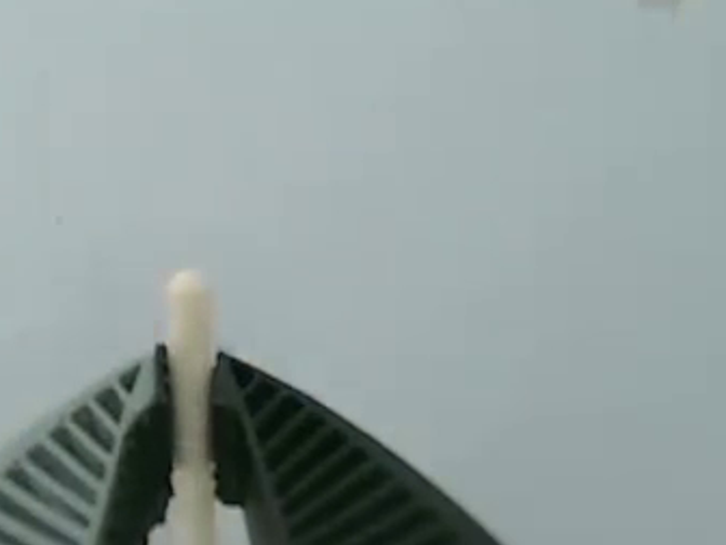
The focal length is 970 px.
**Point to the chopstick.**
column 189, row 414

**What's the z-distance of the point at column 57, row 442 from the camera?**
About 104mm.

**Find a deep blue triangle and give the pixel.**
Not found.

